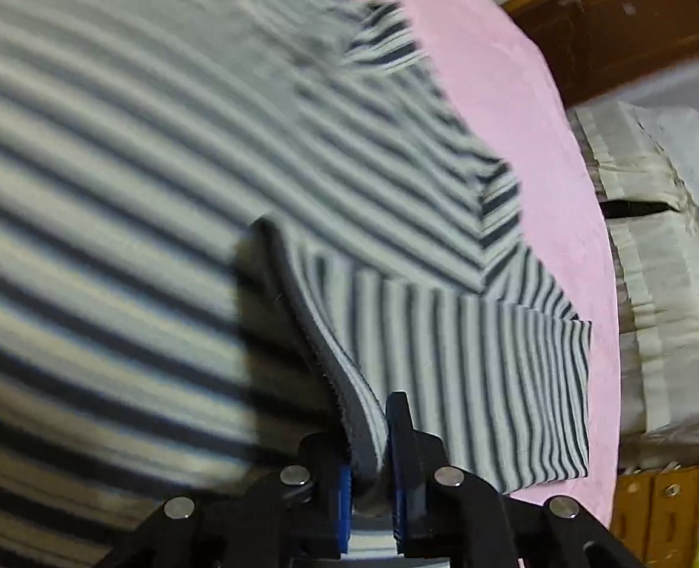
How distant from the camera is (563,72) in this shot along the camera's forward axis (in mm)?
2060

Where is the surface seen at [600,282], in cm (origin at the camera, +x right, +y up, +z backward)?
(37.0, 0.8, -46.1)

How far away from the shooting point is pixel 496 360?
0.663 feet

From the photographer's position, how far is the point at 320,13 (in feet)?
0.61

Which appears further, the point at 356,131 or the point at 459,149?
the point at 459,149

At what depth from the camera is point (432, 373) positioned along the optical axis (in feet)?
0.55

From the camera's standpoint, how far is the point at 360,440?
0.09 meters

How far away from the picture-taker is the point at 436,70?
295 mm

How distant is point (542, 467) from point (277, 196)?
23.6cm

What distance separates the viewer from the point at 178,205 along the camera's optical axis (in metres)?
0.11

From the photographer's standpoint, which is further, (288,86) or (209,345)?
(288,86)

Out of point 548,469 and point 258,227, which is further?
point 548,469

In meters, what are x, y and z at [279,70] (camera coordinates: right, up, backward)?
(-0.033, 0.100, -0.151)

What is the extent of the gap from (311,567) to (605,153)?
5.451 ft

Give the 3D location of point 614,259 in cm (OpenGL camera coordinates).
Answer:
(86.3, 9.4, -99.5)

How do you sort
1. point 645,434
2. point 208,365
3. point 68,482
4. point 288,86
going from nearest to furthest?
point 68,482
point 208,365
point 288,86
point 645,434

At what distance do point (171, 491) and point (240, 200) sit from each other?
0.317ft

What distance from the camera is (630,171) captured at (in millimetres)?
1080

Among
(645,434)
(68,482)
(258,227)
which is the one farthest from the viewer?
(645,434)

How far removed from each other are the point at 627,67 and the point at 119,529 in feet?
10.36

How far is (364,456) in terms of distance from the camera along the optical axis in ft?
0.28

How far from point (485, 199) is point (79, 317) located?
0.800 ft

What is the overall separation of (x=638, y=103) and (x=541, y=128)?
8.142ft
